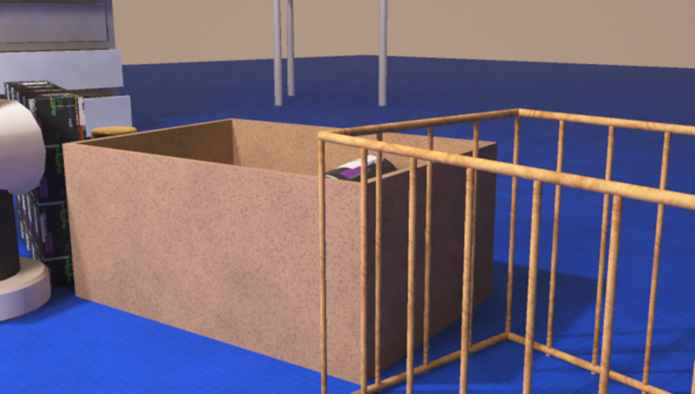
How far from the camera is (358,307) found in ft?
2.037

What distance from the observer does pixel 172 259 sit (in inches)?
29.18

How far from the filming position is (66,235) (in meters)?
0.865

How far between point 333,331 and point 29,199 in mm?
491

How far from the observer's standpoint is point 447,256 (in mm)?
740

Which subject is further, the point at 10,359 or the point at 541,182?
the point at 10,359

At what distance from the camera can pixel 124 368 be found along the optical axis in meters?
0.666

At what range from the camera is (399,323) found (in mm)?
676

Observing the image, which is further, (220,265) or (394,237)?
(220,265)

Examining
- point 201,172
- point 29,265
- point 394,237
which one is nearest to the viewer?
point 394,237

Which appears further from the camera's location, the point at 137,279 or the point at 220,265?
the point at 137,279

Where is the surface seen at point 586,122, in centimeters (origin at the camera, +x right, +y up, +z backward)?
(19.5, 6.1, -62.2)

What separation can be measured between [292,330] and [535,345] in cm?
22.2

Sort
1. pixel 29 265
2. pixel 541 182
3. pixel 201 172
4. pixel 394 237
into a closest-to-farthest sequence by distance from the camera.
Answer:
pixel 541 182 < pixel 394 237 < pixel 201 172 < pixel 29 265

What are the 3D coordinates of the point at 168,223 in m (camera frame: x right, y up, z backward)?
(-0.173, -0.026, -0.735)

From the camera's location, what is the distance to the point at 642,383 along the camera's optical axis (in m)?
0.617

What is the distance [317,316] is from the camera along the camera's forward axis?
2.126ft

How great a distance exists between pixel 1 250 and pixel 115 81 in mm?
1246

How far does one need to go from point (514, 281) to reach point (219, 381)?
1.283ft

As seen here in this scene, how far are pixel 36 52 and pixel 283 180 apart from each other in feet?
4.575

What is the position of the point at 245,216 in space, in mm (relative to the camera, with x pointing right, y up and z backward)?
(-90, -17, -674)

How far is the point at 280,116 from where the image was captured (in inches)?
96.24

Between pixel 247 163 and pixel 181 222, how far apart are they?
28.9cm
